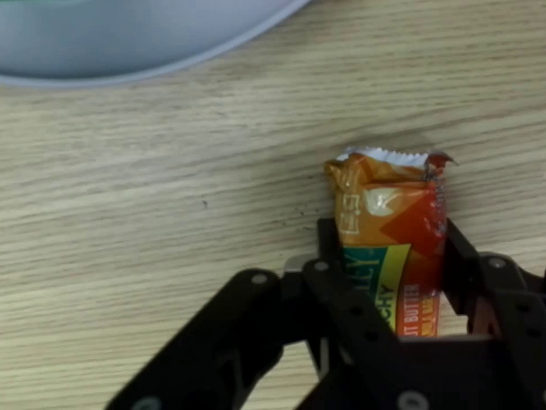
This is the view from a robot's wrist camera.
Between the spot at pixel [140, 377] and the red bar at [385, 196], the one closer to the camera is the spot at pixel [140, 377].
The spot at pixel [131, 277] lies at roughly 18.1 cm from the camera.
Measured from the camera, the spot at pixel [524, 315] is 9.2 cm away.
